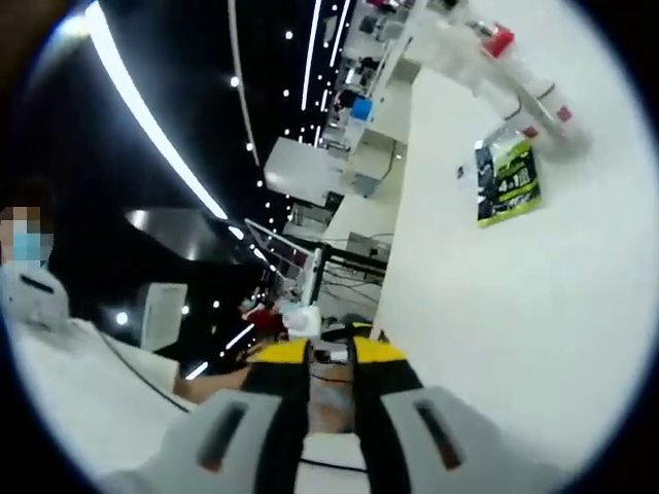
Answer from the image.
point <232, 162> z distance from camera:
133 inches
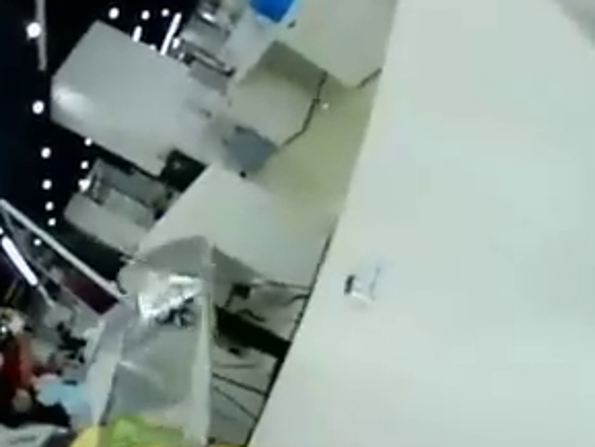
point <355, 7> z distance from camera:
94 inches
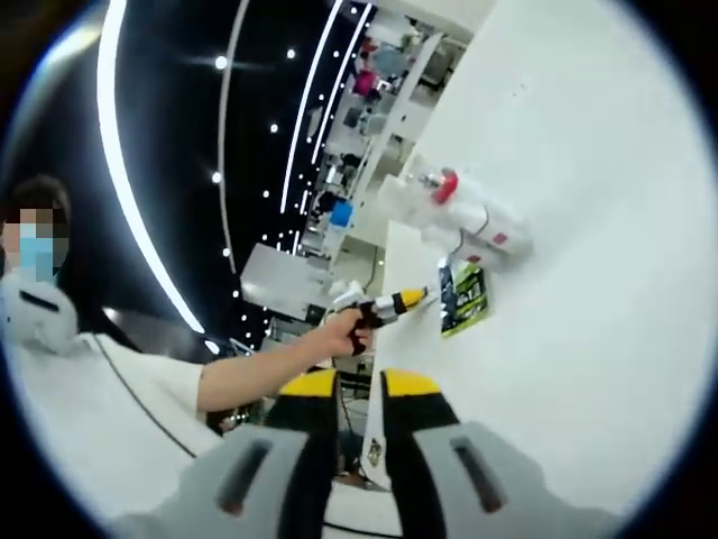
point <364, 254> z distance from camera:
160 inches
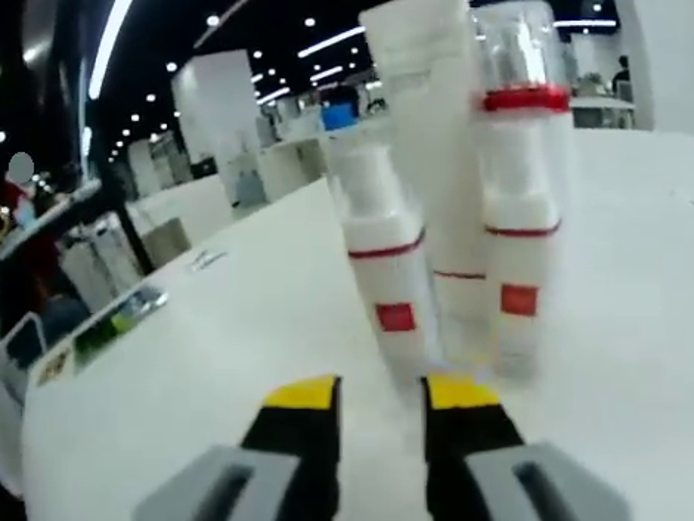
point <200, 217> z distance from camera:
70 inches
